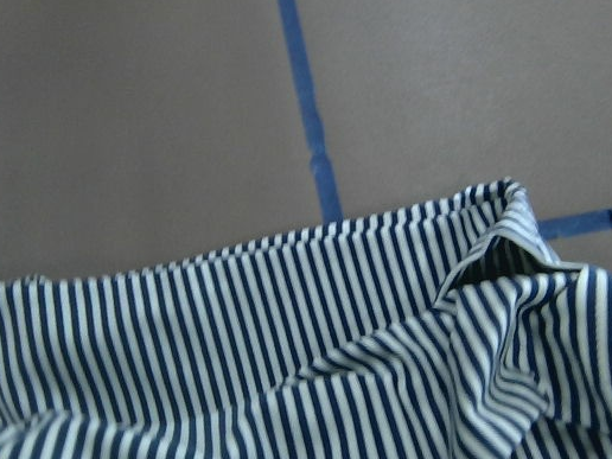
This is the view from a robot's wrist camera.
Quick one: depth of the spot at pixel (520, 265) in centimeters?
23.4cm
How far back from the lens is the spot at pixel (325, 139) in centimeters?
27.6cm
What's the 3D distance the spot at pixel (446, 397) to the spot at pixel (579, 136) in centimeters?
14.3cm
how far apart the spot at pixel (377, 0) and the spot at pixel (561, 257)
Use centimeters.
16.7cm
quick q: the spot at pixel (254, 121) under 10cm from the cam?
no
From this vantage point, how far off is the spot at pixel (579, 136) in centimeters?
26.7cm
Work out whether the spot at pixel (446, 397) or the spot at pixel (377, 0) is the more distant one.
the spot at pixel (377, 0)
